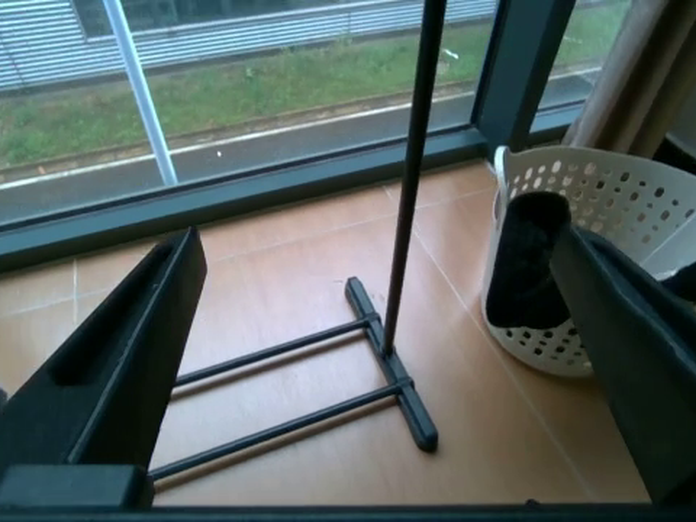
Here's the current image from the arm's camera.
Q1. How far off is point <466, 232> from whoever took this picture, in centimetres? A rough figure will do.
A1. 116 cm

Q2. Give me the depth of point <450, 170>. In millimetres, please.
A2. 1326 mm

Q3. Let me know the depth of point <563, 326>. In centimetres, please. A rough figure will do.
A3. 77 cm

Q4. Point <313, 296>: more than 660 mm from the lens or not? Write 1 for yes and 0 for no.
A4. 1

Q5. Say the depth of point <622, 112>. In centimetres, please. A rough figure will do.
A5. 110 cm

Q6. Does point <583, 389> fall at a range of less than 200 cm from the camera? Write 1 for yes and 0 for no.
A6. 1

